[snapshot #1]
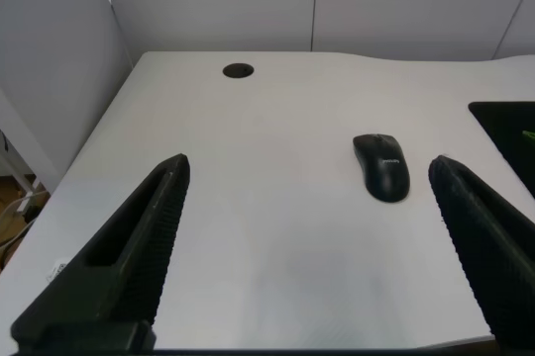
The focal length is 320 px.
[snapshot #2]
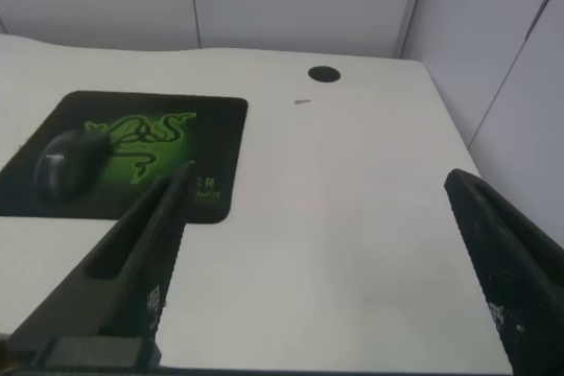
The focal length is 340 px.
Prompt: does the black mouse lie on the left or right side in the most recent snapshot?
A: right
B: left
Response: B

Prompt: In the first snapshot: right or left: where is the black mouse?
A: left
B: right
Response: B

